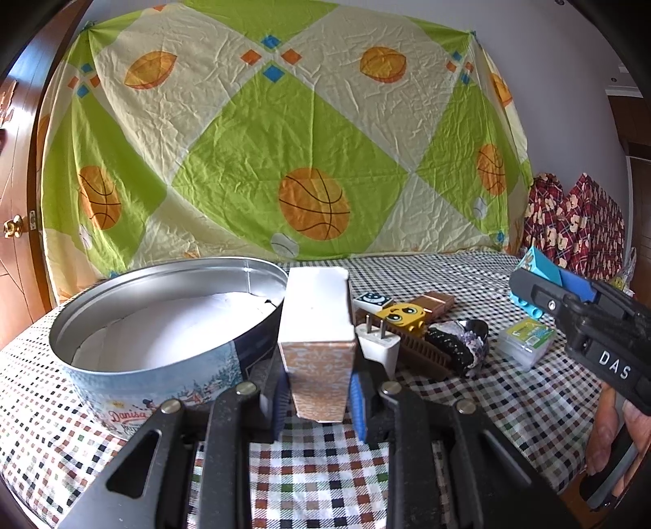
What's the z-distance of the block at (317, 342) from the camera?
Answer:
about 7.8 cm
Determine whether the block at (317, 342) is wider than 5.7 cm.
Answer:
no
